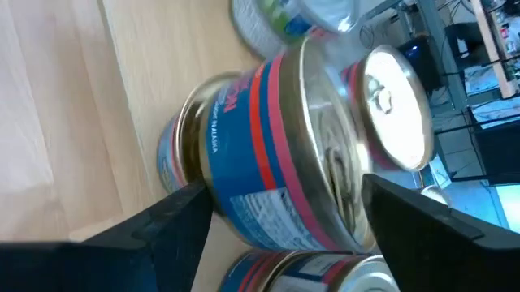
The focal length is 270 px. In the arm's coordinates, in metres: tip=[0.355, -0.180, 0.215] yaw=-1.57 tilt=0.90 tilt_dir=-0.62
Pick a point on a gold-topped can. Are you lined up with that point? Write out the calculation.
Gold-topped can: pixel (276, 154)
Where the gripper would land if lowered straight down: (143, 218)
Offset right in the image ≈ -0.022 m, after correcting for the viewing angle (in raw pixels, the point is right of the landing spot)
Offset up in the image ≈ 0.006 m
Image right, in the arm's axes = (cos(yaw), sin(yaw)) = (cos(-1.57), sin(-1.57)) = (0.001, -1.000)
Image up, in the arm's axes = (-sin(yaw), cos(yaw)) = (1.000, 0.001)
Move = offset right × image right + offset up × image up = -0.022 × (0.001, -1.000) + 0.006 × (1.000, 0.001) = (0.006, 0.022) m
Target = tip + move = (0.355, -0.180) + (0.006, 0.022) = (0.361, -0.158) m
Distance to move = √(0.006² + 0.022²) = 0.023 m
Lined up (within 0.02 m)? 0.023 ≥ 0.02, so no
